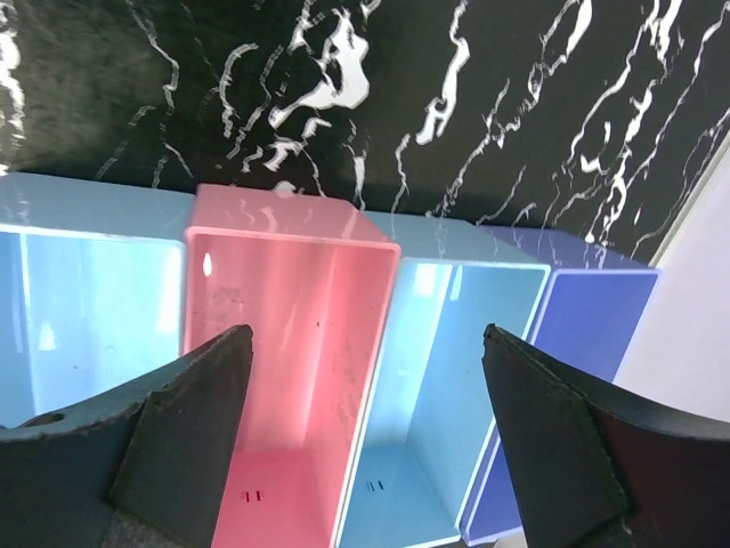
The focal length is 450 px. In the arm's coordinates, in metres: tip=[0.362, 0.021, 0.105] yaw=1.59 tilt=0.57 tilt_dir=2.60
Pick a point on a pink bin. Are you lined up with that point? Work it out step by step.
Pink bin: pixel (298, 267)
Where the gripper would land: (307, 252)
Gap right in the image ≈ -0.005 m
Gap up in the image ≈ -0.008 m
Image right, in the arm's axes = (cos(yaw), sin(yaw)) = (cos(1.59), sin(1.59)) = (-0.019, 1.000)
Image up, in the arm's axes = (-sin(yaw), cos(yaw)) = (-1.000, -0.019)
Move = gap right · image right + gap up · image up = -0.005 · (-0.019, 1.000) + (-0.008) · (-1.000, -0.019) = (0.008, -0.005) m
Goal = tip + move = (0.362, 0.021) + (0.008, -0.005) = (0.370, 0.016) m
Length of the move = √(0.008² + (-0.005)²) = 0.009 m
Lined up (within 0.02 m)? 0.009 < 0.02, so yes
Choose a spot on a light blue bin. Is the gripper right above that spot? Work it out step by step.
Light blue bin: pixel (462, 280)
Where the gripper would land: (307, 252)
Gap right in the image ≈ 0.086 m
Gap up in the image ≈ -0.024 m
Image right, in the arm's axes = (cos(yaw), sin(yaw)) = (cos(1.59), sin(1.59)) = (-0.019, 1.000)
Image up, in the arm's axes = (-sin(yaw), cos(yaw)) = (-1.000, -0.019)
Move = gap right · image right + gap up · image up = 0.086 · (-0.019, 1.000) + (-0.024) · (-1.000, -0.019) = (0.022, 0.086) m
Goal = tip + move = (0.362, 0.021) + (0.022, 0.086) = (0.384, 0.107) m
Length of the move = √(0.022² + 0.086²) = 0.089 m
Lined up (within 0.02 m)? 0.089 ≥ 0.02, so no
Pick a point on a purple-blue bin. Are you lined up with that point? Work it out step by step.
Purple-blue bin: pixel (599, 290)
Where the gripper would land: (307, 252)
Gap right in the image ≈ 0.148 m
Gap up in the image ≈ -0.023 m
Image right, in the arm's axes = (cos(yaw), sin(yaw)) = (cos(1.59), sin(1.59)) = (-0.019, 1.000)
Image up, in the arm's axes = (-sin(yaw), cos(yaw)) = (-1.000, -0.019)
Move = gap right · image right + gap up · image up = 0.148 · (-0.019, 1.000) + (-0.023) · (-1.000, -0.019) = (0.020, 0.148) m
Goal = tip + move = (0.362, 0.021) + (0.020, 0.148) = (0.382, 0.169) m
Length of the move = √(0.020² + 0.148²) = 0.149 m
Lined up (within 0.02 m)? 0.149 ≥ 0.02, so no
